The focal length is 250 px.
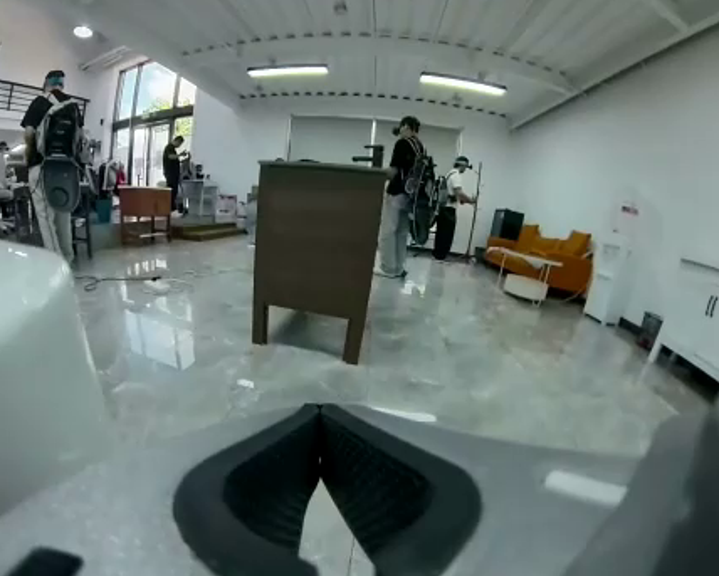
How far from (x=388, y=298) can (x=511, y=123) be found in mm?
4938

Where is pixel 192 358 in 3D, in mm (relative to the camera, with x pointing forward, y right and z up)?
(851, -651, -289)

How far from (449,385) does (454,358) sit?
9.89 inches

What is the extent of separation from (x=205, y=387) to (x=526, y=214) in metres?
5.230

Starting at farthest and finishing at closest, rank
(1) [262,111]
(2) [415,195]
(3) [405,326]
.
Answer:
(1) [262,111] > (2) [415,195] > (3) [405,326]

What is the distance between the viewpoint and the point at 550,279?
2.762 metres

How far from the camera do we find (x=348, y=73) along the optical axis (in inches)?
133.59

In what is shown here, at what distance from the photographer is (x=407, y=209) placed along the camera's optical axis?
2.479 metres

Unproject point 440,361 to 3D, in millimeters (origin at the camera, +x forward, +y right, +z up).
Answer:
(1174, 388, -347)

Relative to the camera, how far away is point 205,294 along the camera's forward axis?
1470 millimetres

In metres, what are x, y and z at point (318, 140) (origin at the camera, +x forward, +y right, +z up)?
(4.577, -0.756, 2.971)

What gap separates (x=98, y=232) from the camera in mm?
2006

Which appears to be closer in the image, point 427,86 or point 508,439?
point 508,439

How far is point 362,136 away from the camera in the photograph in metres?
4.545

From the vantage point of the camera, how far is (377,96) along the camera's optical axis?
421.9cm

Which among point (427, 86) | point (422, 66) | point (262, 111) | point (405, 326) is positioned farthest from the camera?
point (262, 111)

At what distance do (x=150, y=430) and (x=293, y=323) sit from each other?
86.2 centimetres

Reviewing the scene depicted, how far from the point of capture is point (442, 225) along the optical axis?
3.935 metres

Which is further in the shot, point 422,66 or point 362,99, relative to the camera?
point 362,99

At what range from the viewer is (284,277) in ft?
3.141

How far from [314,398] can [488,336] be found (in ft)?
3.896

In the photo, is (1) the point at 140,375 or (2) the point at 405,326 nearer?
(1) the point at 140,375

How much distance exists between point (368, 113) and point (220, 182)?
3.402 m
